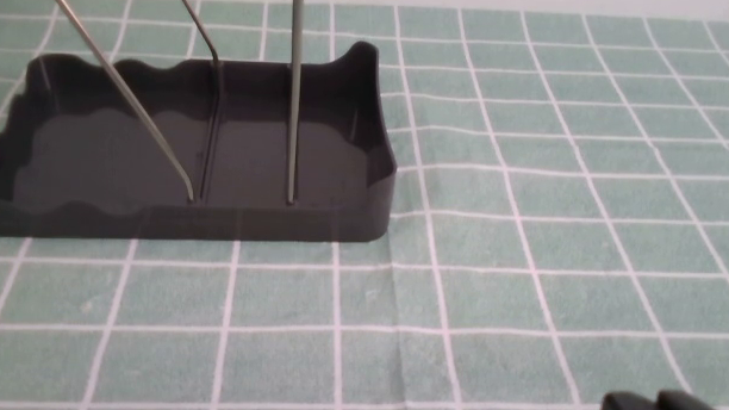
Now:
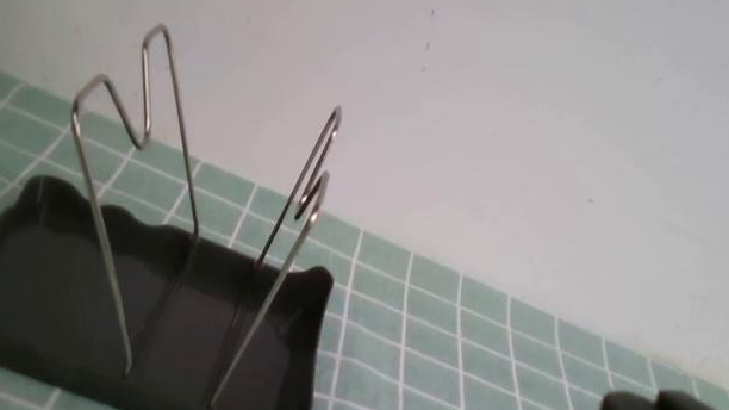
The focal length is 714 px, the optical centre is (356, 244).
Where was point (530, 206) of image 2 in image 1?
out of view
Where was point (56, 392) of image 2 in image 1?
[133, 243]
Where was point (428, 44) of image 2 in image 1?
out of view
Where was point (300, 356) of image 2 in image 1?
[372, 140]
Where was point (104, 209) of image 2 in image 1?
[116, 66]
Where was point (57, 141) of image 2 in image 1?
[50, 29]
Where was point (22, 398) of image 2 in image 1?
[100, 258]
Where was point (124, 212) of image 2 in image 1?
[136, 62]
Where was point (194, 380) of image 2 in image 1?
[270, 195]
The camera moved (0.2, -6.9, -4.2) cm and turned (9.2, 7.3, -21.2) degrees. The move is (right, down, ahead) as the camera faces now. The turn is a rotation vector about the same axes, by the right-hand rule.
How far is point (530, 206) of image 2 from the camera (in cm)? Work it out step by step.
Match in image 1: out of view, so can't triangulate
Depth by eye ≈ 58.4 cm
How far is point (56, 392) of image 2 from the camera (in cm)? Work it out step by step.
Match in image 1: (133, 243)
Lens distortion: small
Corrected for the turn = (133, 243) rotated by (-9.2, -7.3, 21.2) degrees = (24, 256)
Parallax in y = 256 − 392 = -136 px
Pixels from centre = 256 − 244 = 12 px
Depth = (focal length × move down − pixels from centre × move ahead) / parallax = (714 × (-6.9) − 12 × (-4.2)) / (-136) = (-4926.6 − (-50.4)) / (-136) = -4876.2 / (-136) = 35.9 cm
